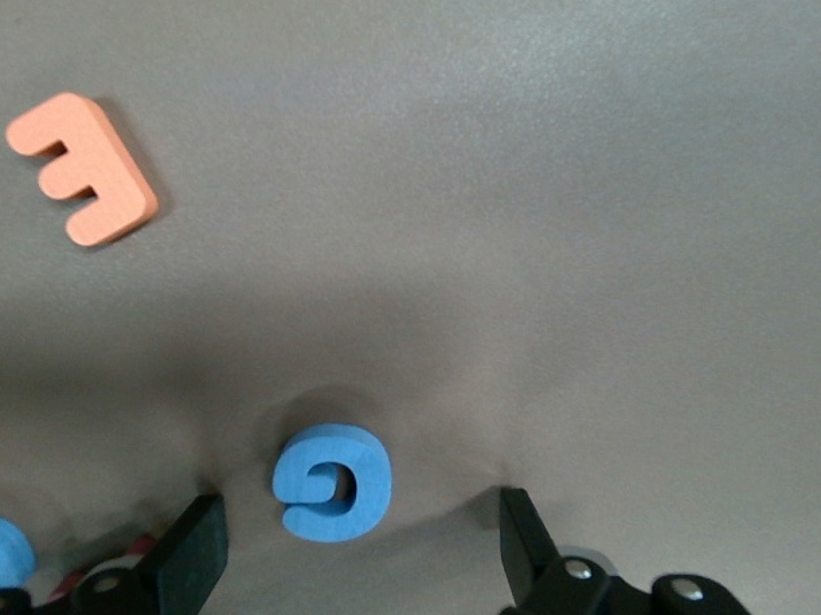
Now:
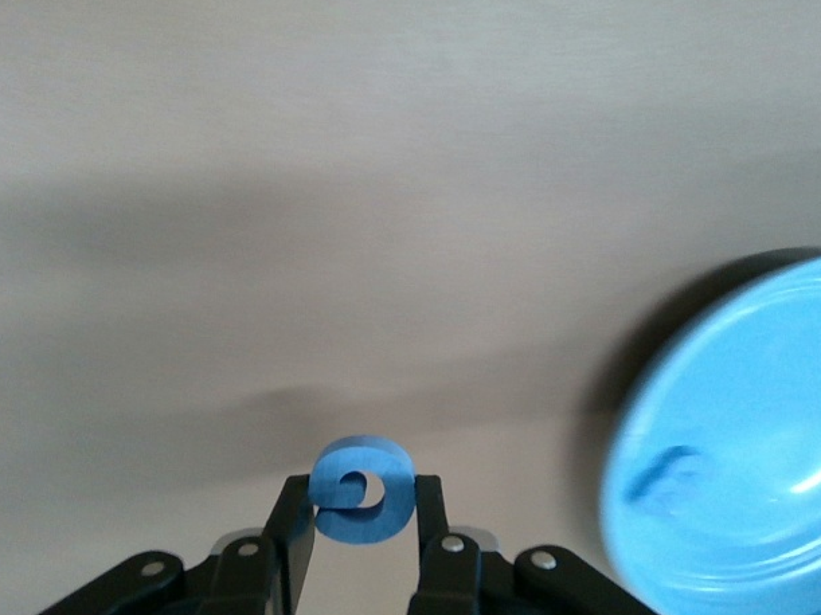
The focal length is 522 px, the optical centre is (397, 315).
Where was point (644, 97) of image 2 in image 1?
out of view
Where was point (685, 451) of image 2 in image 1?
out of view
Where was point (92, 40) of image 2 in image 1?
out of view
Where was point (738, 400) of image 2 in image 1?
out of view
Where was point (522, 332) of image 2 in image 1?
out of view
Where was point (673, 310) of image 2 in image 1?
out of view
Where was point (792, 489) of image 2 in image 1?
out of view
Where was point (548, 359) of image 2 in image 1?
out of view
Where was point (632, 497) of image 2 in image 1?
out of view
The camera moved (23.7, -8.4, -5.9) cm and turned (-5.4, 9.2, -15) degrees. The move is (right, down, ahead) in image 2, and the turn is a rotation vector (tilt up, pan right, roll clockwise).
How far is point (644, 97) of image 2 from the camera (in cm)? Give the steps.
Match in image 1: out of view, so can't triangulate
Estimated depth ≈ 18.9 cm
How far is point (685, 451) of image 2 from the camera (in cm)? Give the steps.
Match in image 1: out of view, so can't triangulate
Estimated depth ≈ 23.3 cm
